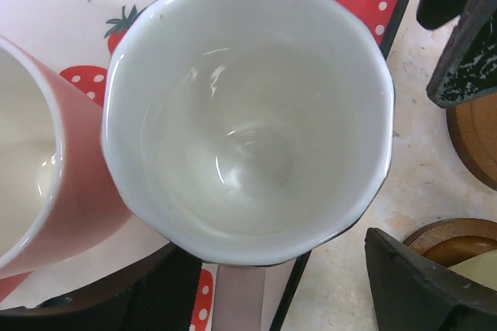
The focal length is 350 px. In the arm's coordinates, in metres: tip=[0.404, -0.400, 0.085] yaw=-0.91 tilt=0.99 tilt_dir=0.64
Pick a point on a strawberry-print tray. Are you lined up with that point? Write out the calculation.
Strawberry-print tray: pixel (69, 31)
Where the gripper would land, going straight down: (283, 237)
Offset right in the picture: about -0.129 m
Offset up in the picture: about 0.121 m
Picture right, in the arm's axes = (cos(yaw), sin(yaw)) = (cos(-0.91), sin(-0.91)) = (0.614, -0.790)
Picture up, in the arm's axes = (-sin(yaw), cos(yaw)) = (0.790, 0.614)
Move = offset right * picture right + offset up * picture up = -0.129 * (0.614, -0.790) + 0.121 * (0.790, 0.614) = (0.016, 0.176) m
New position = tip + move = (0.404, -0.400) + (0.016, 0.176) = (0.420, -0.224) m
Length of the move = sqrt(0.016^2 + 0.176^2) = 0.177 m
Lined up (within 0.02 m)? 0.177 >= 0.02, so no
